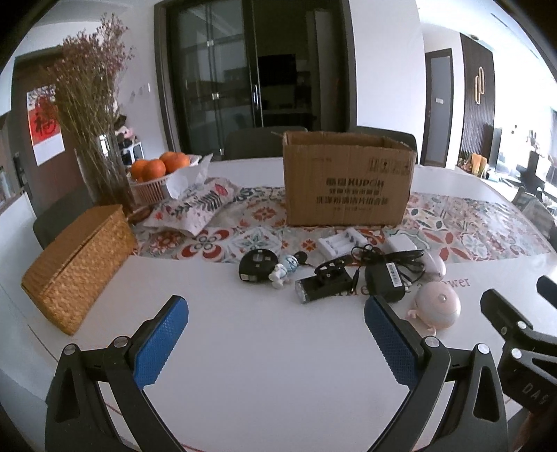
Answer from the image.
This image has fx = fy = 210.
Prompt: Given the point at (369, 284) and the point at (174, 97), return the one farther from the camera.
Response: The point at (174, 97).

Prompt: distance camera the point at (185, 128)
Response: Roughly 5.3 feet.

Prompt: What's the depth to the point at (228, 129)?
Response: Roughly 5.3 feet.

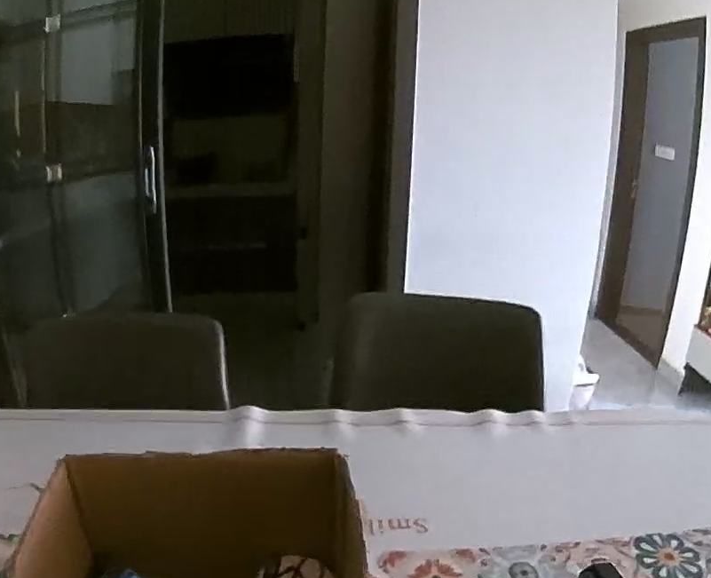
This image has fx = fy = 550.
Prompt: distance camera the point at (126, 359)
Response: Roughly 2.7 feet.

Prompt: What's the depth to the point at (71, 67)?
Response: Roughly 4.8 feet.

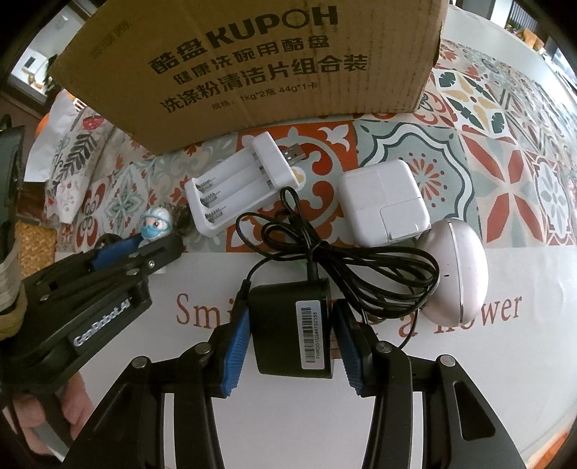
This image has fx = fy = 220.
Prompt: distance camera the point at (418, 372)
Response: Roughly 0.2 feet.

Prompt: What's the depth to the point at (113, 250)?
Response: Roughly 0.4 feet.

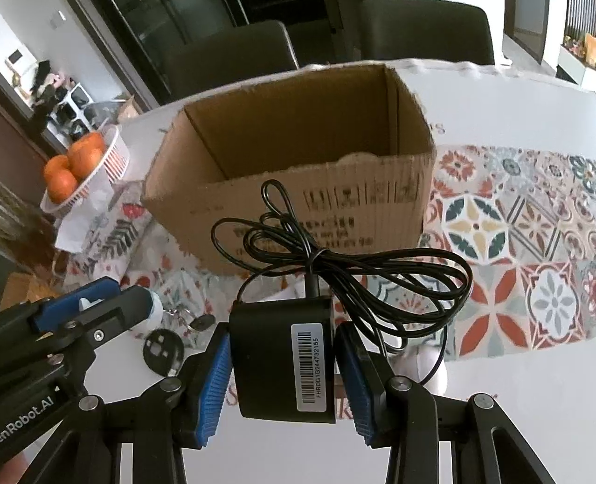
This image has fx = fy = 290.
Prompt: distance camera the point at (315, 437)
Response: Roughly 0.7 feet.

Prompt: What's the depth to the point at (365, 418)?
Response: Roughly 0.2 feet.

